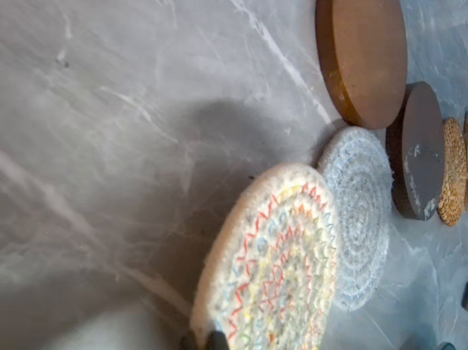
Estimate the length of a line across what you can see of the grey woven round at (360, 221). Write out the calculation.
Real size ≈ 10.7 cm
Opposite edges: (349, 127), (370, 295)
Apparent size = √((370 − 349)² + (295 − 127)²) = 169 px
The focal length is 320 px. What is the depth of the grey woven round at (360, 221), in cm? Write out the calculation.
Distance = focal length × real size ÷ apparent size = 320 × 10.7 ÷ 169 = 20.3 cm
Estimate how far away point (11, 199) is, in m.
0.088
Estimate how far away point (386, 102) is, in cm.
22.3
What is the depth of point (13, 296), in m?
0.087
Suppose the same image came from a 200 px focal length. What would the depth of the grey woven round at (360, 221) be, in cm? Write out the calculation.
Distance = focal length × real size ÷ apparent size = 200 × 10.7 ÷ 169 = 12.7 cm
